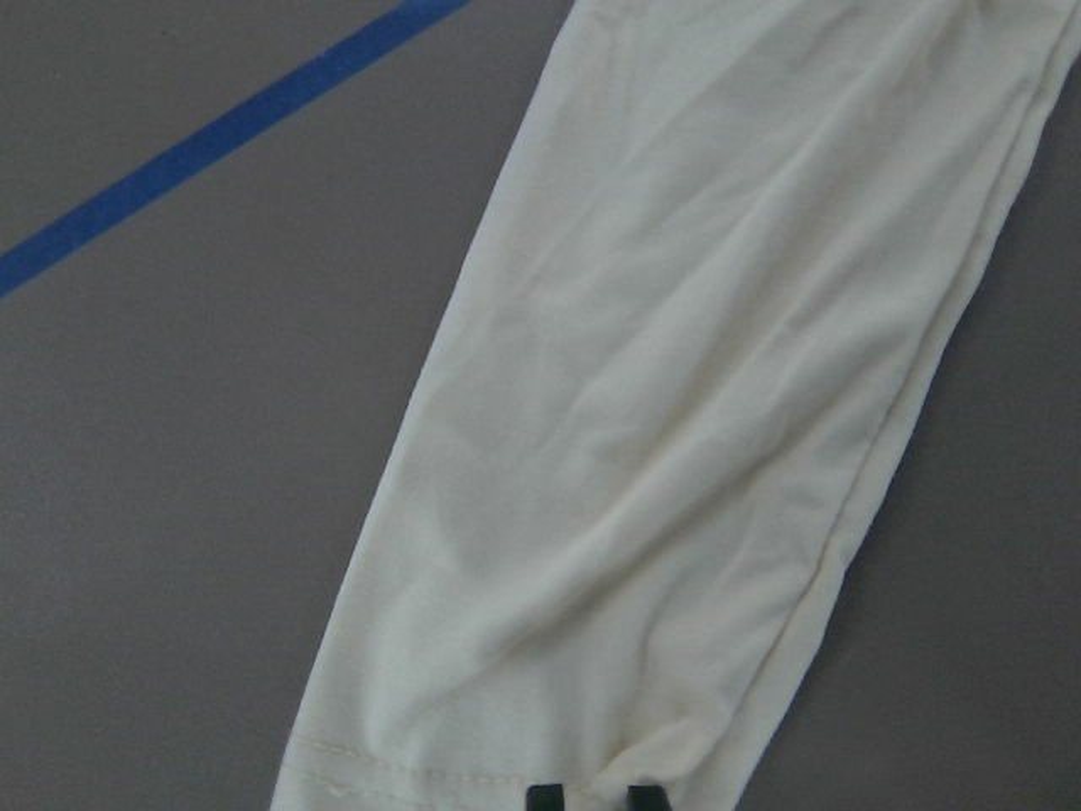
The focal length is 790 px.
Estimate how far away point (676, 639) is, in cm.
16.6
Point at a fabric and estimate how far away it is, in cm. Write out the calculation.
Pixel: (752, 198)
Edges: (448, 306), (882, 494)
Apparent size = sqrt((882 - 448)**2 + (494 - 306)**2) = 473 px
Real size ~ 10.5 cm
Depth = focal length * real size / apparent size = 790 * 10.5 / 473 = 17.5 cm
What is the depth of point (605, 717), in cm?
16.5
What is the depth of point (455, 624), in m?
0.169
